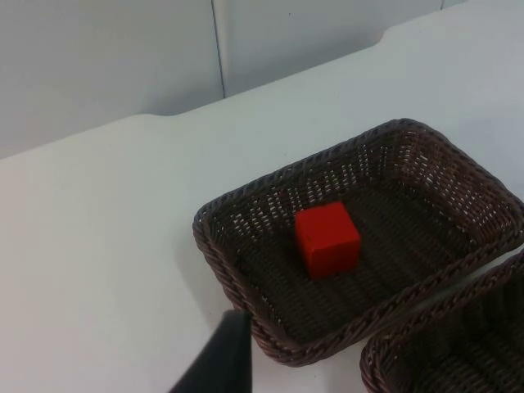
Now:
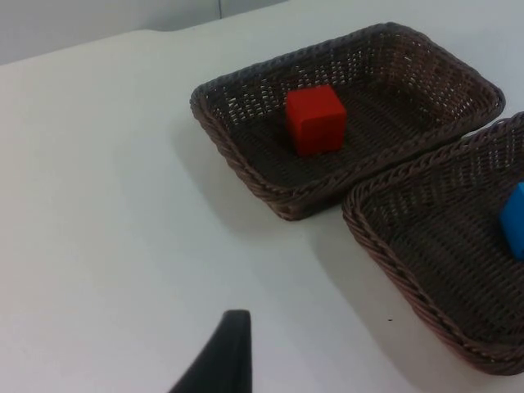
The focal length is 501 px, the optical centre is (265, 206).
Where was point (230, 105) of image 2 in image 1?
[235, 221]
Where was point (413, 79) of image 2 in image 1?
[429, 180]
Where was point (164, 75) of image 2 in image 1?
[165, 171]
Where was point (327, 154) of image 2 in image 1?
[340, 274]
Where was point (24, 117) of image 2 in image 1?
[19, 228]
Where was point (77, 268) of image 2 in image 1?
out of view
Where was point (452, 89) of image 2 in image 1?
[473, 197]
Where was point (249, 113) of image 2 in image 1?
[256, 226]
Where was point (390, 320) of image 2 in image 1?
out of view
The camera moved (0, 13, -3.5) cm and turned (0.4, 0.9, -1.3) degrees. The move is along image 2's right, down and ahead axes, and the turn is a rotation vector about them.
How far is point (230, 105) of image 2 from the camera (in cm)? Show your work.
Same point in image 1: (235, 221)
Lens distortion: small
Corrected for the turn = (235, 221) rotated by (-0.4, -0.9, 1.3) degrees = (227, 224)
Disparity in y = 224 - 105 = 119 px
Pixels from centre = 224 - 206 = 18 px
Depth = (focal length · move down - pixels from centre · move ahead) / disparity = (501 · 13 - 18 · (-3.5)) / 119 = (6513 - (-63)) / 119 = 6576 / 119 = 55.3 cm
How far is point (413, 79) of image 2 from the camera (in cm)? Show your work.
Same point in image 1: (429, 180)
Lens distortion: small
Corrected for the turn = (429, 180) rotated by (-0.4, -0.9, 1.3) degrees = (421, 187)
Disparity in y = 187 - 79 = 108 px
Pixels from centre = 187 - 206 = -19 px
Depth = (focal length · move down - pixels from centre · move ahead) / disparity = (501 · 13 - (-19) · (-3.5)) / 108 = (6513 - 66.5) / 108 = 6446.5 / 108 = 59.7 cm
